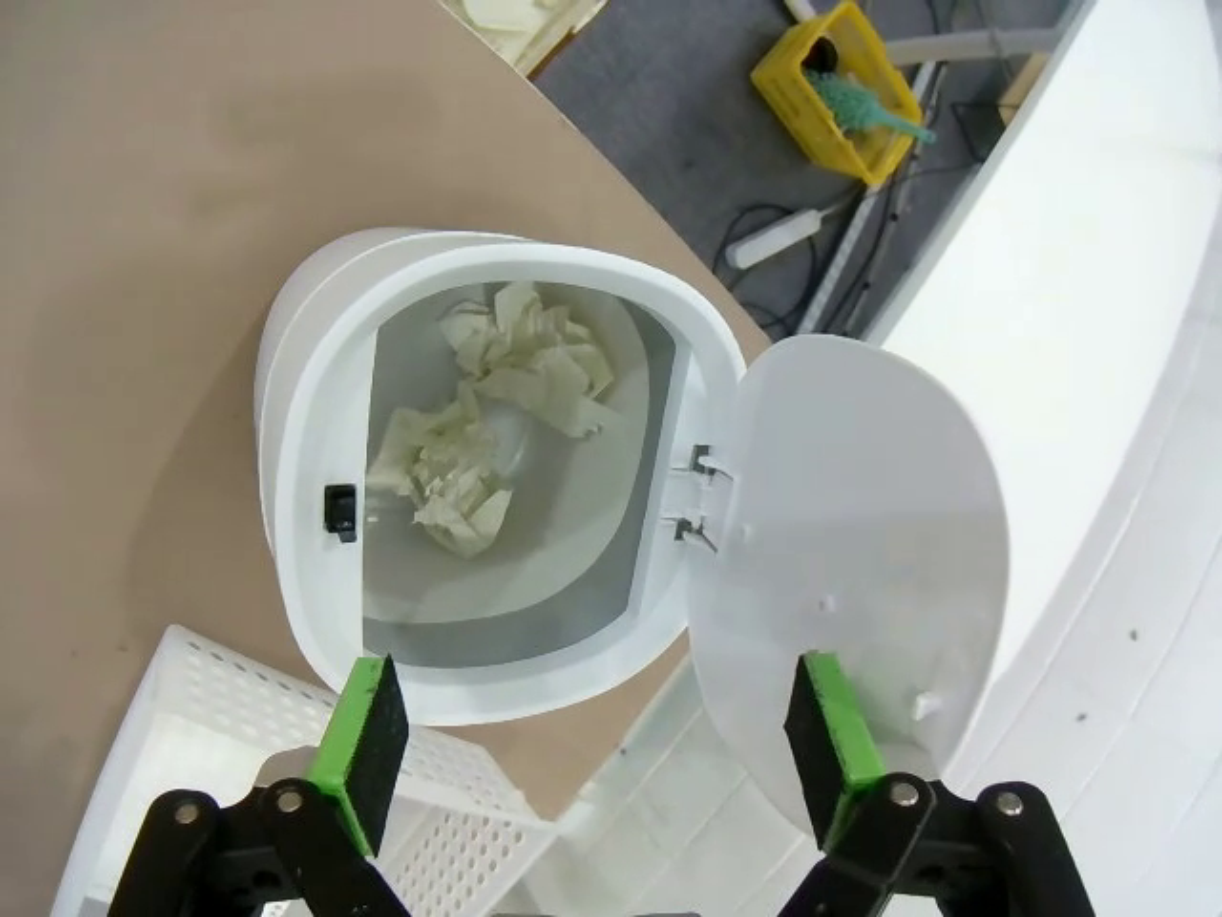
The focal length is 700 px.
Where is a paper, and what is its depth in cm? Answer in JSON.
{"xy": [524, 354], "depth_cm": 27.6}
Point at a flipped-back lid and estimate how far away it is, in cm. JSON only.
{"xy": [863, 549], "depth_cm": 13.0}
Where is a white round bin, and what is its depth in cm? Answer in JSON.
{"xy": [524, 629], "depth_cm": 23.1}
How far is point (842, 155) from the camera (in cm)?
133.4
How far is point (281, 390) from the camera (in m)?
0.149
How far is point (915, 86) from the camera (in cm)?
153.7
